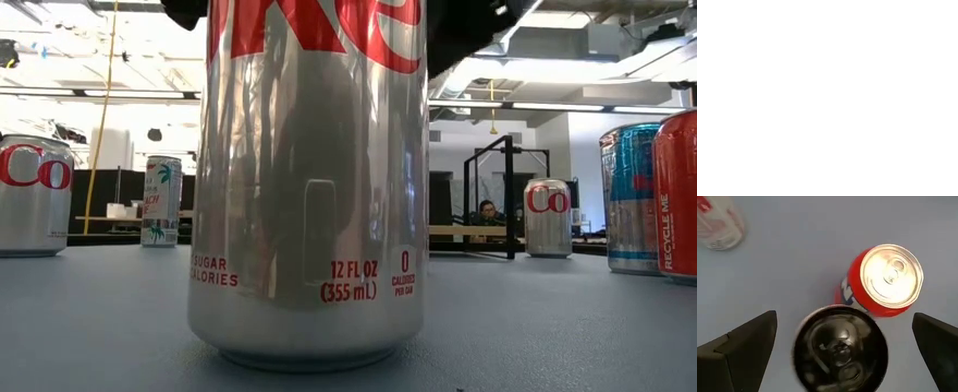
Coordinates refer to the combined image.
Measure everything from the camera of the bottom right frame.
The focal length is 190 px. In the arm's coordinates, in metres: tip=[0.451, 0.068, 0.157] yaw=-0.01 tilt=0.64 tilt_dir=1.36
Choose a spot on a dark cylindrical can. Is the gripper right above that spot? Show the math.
Dark cylindrical can: pixel (839, 348)
Spot straight below the gripper: (846, 321)
Error right in the picture ≈ -0.004 m
Error up in the picture ≈ -0.015 m
Picture right, in the arm's axes = (cos(yaw), sin(yaw)) = (cos(-0.01), sin(-0.01)) = (1.000, -0.010)
Picture up, in the arm's axes = (-sin(yaw), cos(yaw)) = (0.010, 1.000)
Move = error right × picture right + error up × picture up = -0.004 × (1.000, -0.010) + (-0.015) × (0.010, 1.000) = (-0.004, -0.015) m
Target = tip + move = (0.451, 0.068) + (-0.004, -0.015) = (0.447, 0.053) m
Distance to move = √((-0.004)² + (-0.015)²) = 0.016 m
Lined up (within 0.02 m)? 0.016 < 0.02, so yes
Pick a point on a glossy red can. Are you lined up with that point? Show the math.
Glossy red can: pixel (884, 282)
Spot straight below the gripper: (846, 321)
Error right in the picture ≈ 0.040 m
Error up in the picture ≈ 0.034 m
Picture right, in the arm's axes = (cos(yaw), sin(yaw)) = (cos(-0.01), sin(-0.01)) = (1.000, -0.010)
Picture up, in the arm's axes = (-sin(yaw), cos(yaw)) = (0.010, 1.000)
Move = error right × picture right + error up × picture up = 0.040 × (1.000, -0.010) + 0.034 × (0.010, 1.000) = (0.040, 0.034) m
Target = tip + move = (0.451, 0.068) + (0.040, 0.034) = (0.491, 0.102) m
Distance to move = √(0.040² + 0.034²) = 0.052 m
Lined up (within 0.02 m)? 0.052 ≥ 0.02, so no
